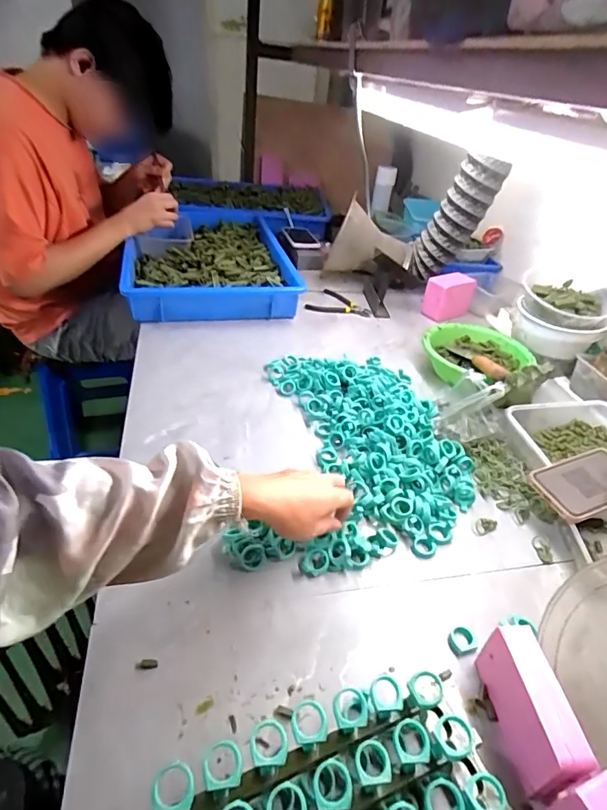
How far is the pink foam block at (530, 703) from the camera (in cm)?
38.5
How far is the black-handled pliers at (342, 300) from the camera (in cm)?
110.1
